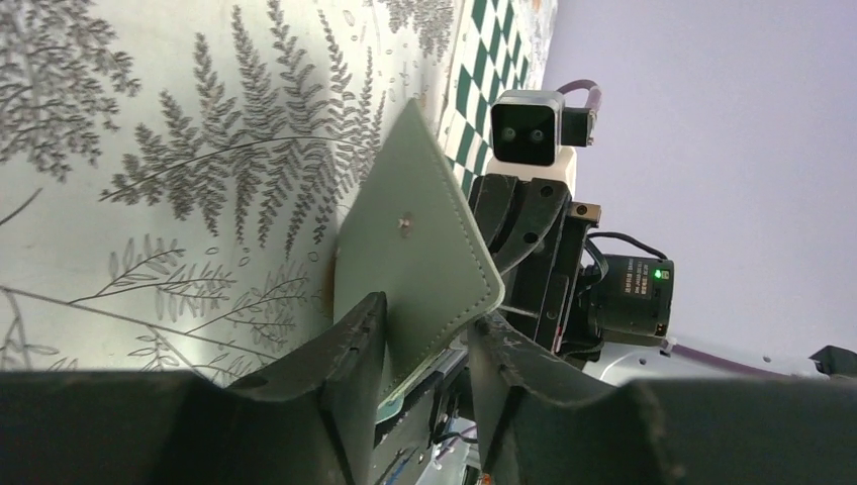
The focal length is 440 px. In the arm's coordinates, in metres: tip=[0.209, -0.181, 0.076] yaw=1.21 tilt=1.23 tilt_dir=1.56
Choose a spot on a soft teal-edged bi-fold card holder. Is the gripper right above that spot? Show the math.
Soft teal-edged bi-fold card holder: pixel (414, 255)
Going straight down, the gripper lands at: (259, 261)
Gap right in the picture ~ 0.001 m
Gap up in the picture ~ 0.017 m
Picture right, in the arm's axes = (cos(yaw), sin(yaw)) = (cos(1.21), sin(1.21)) = (0.353, 0.936)
Picture up, in the arm's axes = (-sin(yaw), cos(yaw)) = (-0.936, 0.353)
Move = gap right * picture right + gap up * picture up = 0.001 * (0.353, 0.936) + 0.017 * (-0.936, 0.353) = (-0.016, 0.007) m
Goal = tip + move = (0.209, -0.181) + (-0.016, 0.007) = (0.193, -0.174) m
Distance to move = sqrt((-0.016)**2 + 0.007**2) = 0.017 m
Lined up (within 0.02 m)? 0.017 < 0.02, so yes
